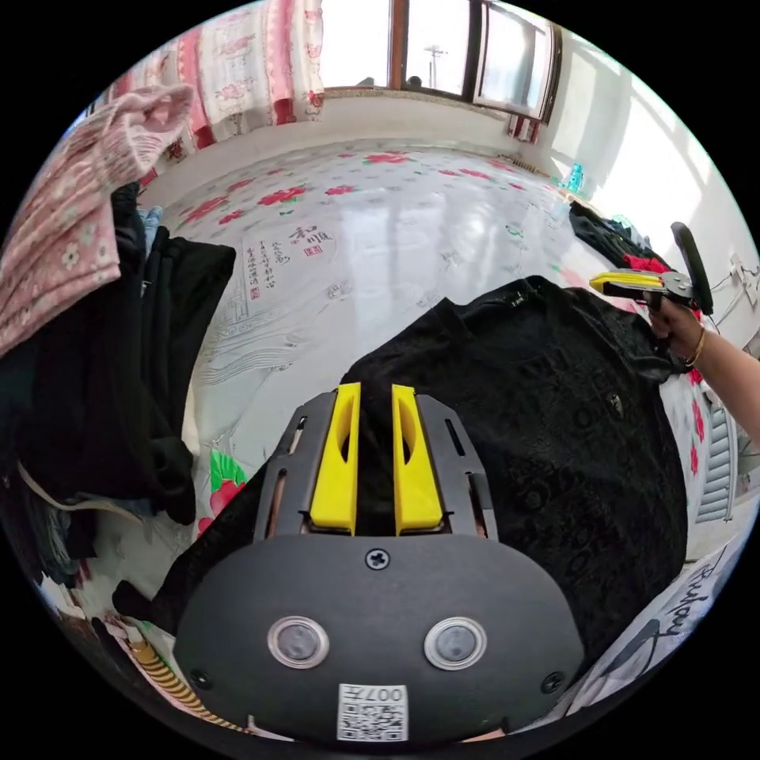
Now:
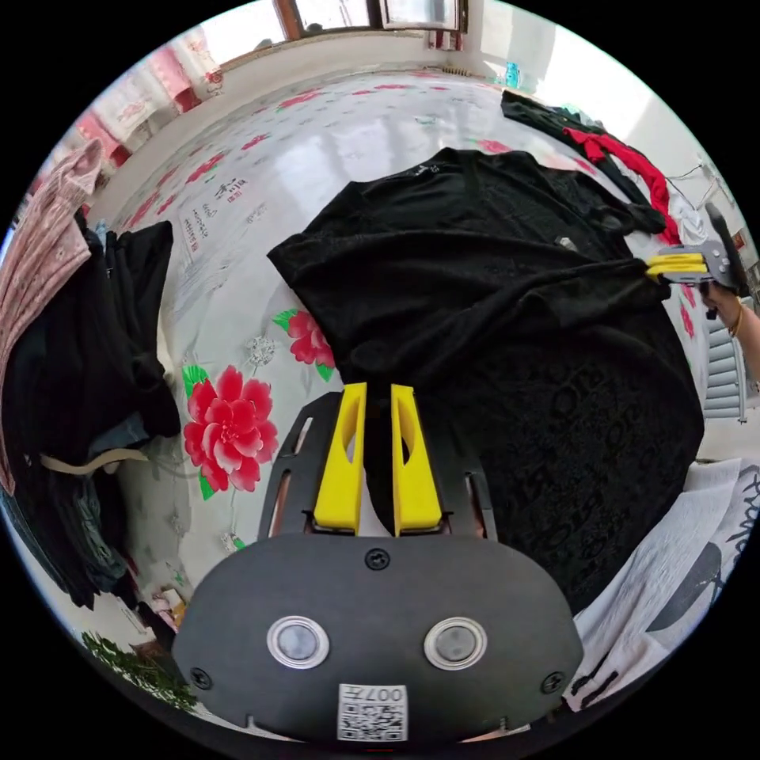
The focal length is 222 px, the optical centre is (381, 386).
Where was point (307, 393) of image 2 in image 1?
hidden
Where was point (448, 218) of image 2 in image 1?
[543, 379]
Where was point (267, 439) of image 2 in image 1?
hidden
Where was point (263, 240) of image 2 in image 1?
[345, 333]
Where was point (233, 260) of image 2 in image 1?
[303, 342]
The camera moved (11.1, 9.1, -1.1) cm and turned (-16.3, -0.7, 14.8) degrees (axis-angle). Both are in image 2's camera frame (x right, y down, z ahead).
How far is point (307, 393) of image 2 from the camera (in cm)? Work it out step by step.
Match in image 1: hidden, so can't triangulate
Estimated depth ~ 23.0 cm
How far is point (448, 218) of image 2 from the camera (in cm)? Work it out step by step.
Match in image 1: (543, 379)
Lens distortion: too large to triangulate
Estimated depth ~ 23.9 cm
